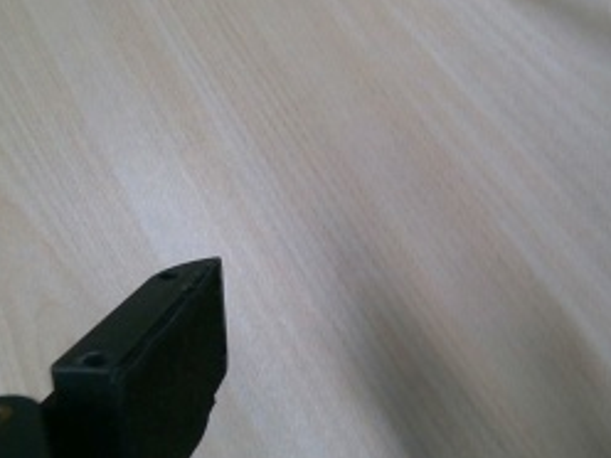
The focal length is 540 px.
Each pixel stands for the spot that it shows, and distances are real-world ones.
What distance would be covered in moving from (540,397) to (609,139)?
0.065m

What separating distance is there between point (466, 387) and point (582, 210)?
0.051 metres

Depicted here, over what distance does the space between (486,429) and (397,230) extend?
0.053 m

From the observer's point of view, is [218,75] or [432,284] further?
[218,75]

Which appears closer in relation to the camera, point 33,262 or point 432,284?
point 432,284

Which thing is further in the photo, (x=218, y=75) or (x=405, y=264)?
(x=218, y=75)

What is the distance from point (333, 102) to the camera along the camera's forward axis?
14.8 cm

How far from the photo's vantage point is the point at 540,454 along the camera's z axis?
4.53 inches

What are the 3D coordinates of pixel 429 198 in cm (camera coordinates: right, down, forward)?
(3.2, -0.8, 13.5)

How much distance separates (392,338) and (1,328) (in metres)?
0.114

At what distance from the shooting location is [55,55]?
17.9 cm

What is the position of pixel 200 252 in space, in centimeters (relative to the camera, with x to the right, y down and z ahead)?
(-2.8, 0.7, 15.1)

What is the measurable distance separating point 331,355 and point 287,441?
0.95 inches

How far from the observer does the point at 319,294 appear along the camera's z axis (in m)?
0.139

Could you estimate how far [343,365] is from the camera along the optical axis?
0.133m

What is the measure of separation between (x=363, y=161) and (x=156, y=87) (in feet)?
0.222

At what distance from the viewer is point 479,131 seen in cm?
13.4

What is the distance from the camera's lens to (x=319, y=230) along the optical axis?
0.466 ft

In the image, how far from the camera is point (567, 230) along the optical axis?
0.123 m

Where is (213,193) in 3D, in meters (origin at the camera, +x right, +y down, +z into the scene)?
(-0.025, -0.010, 0.153)

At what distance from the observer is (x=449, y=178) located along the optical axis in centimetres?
13.4
